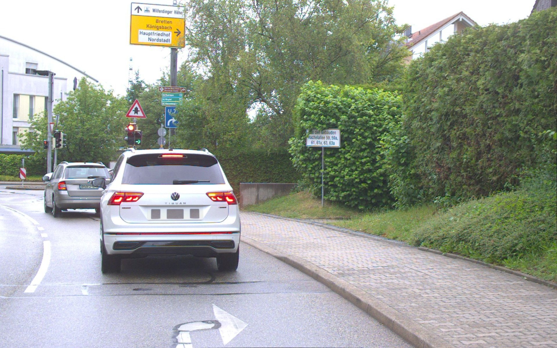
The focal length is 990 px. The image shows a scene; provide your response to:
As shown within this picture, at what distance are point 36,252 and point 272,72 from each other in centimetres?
1589

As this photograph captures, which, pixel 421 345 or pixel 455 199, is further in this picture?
pixel 455 199

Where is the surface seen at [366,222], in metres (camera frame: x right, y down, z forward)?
(1.85, 1.06, 20.39)

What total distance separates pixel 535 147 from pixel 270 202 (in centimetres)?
1334

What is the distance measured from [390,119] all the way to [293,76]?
405 inches

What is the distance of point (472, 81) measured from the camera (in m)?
17.1

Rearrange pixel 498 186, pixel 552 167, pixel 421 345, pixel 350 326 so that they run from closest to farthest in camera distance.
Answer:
1. pixel 421 345
2. pixel 350 326
3. pixel 552 167
4. pixel 498 186

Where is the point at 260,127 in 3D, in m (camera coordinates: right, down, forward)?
(-0.52, -1.42, 32.74)

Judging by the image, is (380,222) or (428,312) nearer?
(428,312)

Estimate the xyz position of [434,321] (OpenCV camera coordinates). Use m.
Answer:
(1.42, 1.35, 8.93)

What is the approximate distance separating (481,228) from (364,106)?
10740 millimetres

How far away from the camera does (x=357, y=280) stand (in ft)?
39.2

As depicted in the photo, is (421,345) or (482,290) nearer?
(421,345)

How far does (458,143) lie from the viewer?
18.2 meters

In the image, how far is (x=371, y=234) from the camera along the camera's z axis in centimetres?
1877

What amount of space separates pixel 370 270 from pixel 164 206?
2829mm

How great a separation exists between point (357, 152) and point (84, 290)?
13.2m

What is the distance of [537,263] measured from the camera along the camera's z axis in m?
12.0

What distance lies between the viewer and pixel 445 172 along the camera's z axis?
60.6 ft

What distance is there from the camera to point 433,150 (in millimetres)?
19269

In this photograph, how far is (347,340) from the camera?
8.44 m

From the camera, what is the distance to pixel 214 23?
3218 centimetres

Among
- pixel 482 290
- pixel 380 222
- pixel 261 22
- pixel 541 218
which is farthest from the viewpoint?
pixel 261 22
